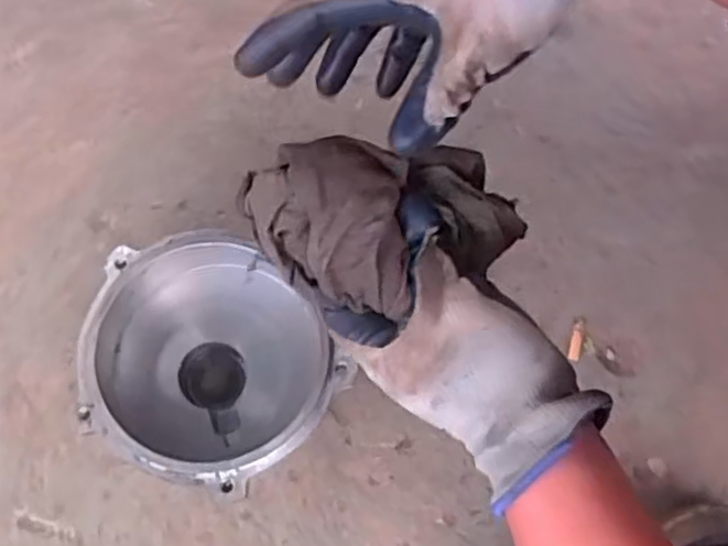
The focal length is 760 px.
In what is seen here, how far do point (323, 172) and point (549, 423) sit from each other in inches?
6.23

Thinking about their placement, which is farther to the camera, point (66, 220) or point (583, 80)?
point (583, 80)

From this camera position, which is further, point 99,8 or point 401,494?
point 99,8

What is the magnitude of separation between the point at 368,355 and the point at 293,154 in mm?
111

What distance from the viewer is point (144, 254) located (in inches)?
23.78

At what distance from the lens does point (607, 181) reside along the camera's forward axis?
2.474 feet

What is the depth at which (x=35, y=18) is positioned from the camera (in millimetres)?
812

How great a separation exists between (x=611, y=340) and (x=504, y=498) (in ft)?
1.36

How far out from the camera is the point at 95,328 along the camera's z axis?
1.892 ft

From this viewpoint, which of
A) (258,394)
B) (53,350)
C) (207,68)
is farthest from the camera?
(207,68)

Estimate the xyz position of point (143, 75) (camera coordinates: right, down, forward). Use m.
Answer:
(-0.227, -0.204, 0.780)

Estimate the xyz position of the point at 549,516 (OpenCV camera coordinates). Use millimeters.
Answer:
(86, 113, 351)

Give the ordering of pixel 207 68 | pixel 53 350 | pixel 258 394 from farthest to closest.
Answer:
pixel 207 68 > pixel 53 350 > pixel 258 394

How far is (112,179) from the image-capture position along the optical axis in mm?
739

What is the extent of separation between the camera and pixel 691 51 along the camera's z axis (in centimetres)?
82.8

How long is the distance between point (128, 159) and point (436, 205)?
445 millimetres

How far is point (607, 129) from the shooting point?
782 mm

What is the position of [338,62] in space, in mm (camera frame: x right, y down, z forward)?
(-15, -126, 453)

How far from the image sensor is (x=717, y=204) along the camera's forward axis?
2.451 feet

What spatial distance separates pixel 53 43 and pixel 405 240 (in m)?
0.58

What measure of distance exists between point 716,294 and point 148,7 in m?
0.66

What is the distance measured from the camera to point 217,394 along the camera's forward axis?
66.8cm
